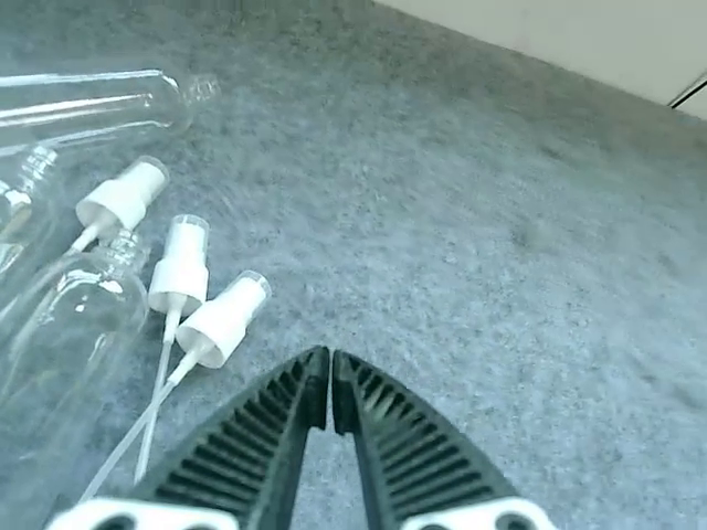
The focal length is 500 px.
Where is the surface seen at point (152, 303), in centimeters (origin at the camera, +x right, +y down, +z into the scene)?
(-8.9, 1.6, 20.8)

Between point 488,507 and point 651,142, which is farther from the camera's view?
point 651,142

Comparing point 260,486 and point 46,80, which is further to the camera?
point 46,80

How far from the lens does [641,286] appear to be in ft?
1.08

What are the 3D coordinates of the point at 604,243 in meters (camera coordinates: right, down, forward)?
(0.163, -0.015, 0.342)

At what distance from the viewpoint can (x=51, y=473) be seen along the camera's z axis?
170 millimetres

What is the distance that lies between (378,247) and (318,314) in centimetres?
5.6

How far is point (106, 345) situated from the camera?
19.9 centimetres

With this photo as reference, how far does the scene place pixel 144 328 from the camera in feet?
0.68

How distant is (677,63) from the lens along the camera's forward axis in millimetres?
460

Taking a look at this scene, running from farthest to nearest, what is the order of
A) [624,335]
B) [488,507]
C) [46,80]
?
[624,335], [46,80], [488,507]

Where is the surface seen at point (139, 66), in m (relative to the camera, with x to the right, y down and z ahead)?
(-0.130, -0.114, 0.286)

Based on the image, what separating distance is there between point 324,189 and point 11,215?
147 mm

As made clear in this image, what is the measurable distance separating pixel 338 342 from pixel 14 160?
0.17 metres

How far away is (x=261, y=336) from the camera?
0.22 meters

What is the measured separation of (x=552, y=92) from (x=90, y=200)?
14.77 inches

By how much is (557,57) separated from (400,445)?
1.511ft

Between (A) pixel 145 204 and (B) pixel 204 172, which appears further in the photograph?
(B) pixel 204 172

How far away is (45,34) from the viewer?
276 millimetres

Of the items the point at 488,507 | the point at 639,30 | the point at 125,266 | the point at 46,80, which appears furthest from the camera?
the point at 639,30

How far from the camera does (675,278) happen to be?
347mm

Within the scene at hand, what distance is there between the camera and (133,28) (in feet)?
0.99

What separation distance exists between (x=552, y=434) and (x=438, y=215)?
135 millimetres
